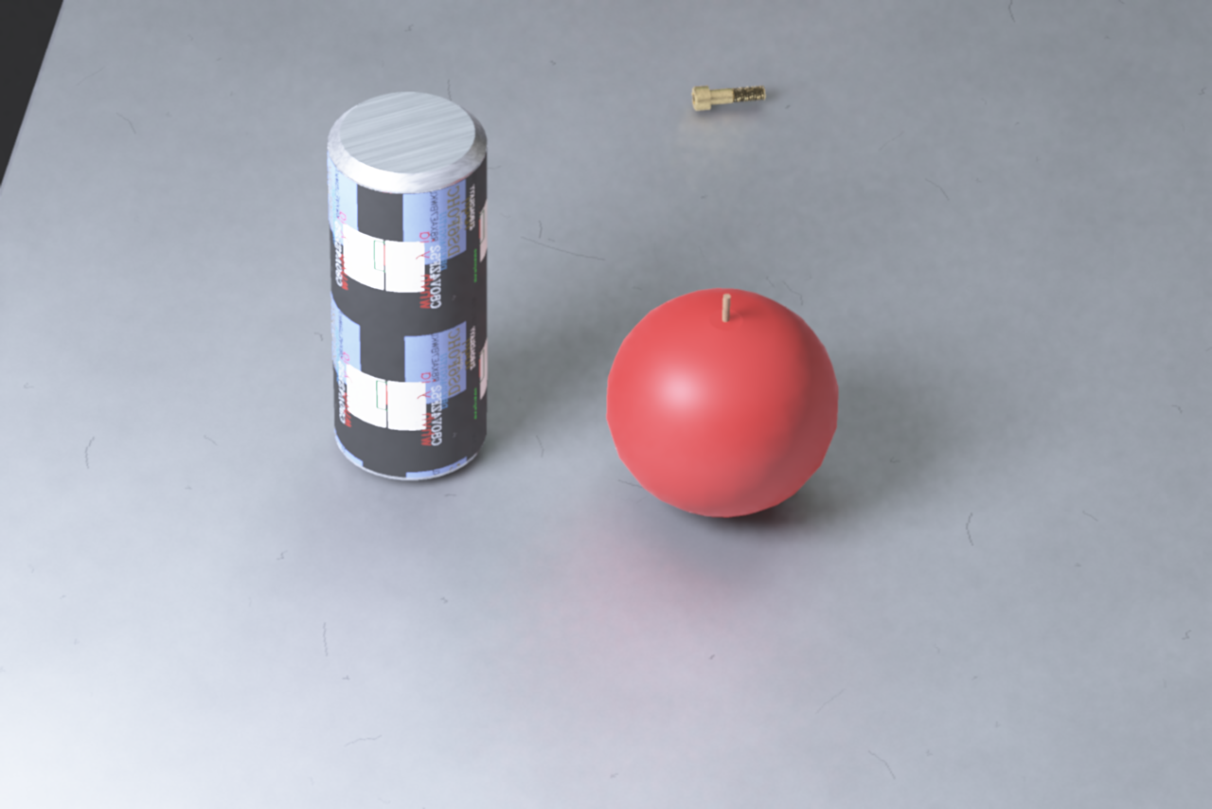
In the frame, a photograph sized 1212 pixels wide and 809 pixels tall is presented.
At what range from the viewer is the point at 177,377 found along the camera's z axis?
1714mm

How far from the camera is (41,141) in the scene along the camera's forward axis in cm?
181.7

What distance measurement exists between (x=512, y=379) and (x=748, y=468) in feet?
0.424

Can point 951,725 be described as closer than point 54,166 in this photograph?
Yes

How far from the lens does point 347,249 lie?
161.4 centimetres

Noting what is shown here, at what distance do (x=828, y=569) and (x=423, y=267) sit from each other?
173 mm

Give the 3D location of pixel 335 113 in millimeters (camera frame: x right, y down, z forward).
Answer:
(-102, -110, 1834)

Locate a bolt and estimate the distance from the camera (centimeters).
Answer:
(724, 96), 183.5 centimeters

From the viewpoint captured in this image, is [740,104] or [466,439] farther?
[740,104]

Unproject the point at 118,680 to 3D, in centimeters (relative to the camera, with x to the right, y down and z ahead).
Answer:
(-16.1, 9.1, 159.6)

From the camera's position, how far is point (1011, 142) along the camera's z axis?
1827mm

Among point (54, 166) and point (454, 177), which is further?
point (54, 166)

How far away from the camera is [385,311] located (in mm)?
1621

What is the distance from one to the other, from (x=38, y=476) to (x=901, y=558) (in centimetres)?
29.9

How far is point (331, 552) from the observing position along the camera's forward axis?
1.645 metres

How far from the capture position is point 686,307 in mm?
1637

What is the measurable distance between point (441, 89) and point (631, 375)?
253 mm

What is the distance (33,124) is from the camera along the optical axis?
5.988ft
